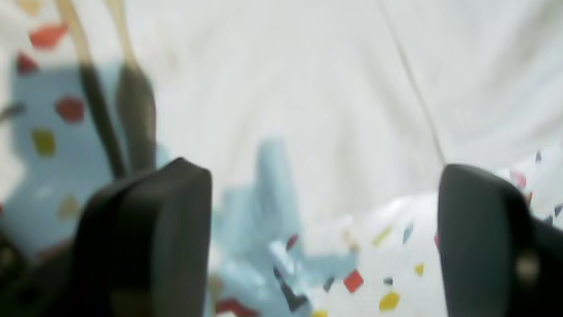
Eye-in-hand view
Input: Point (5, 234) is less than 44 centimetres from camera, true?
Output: yes
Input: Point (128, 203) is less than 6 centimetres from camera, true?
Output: no
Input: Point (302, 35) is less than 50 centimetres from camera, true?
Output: yes
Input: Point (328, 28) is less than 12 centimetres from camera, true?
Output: no
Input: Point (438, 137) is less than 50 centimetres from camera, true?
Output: yes
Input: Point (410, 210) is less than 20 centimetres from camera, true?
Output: no
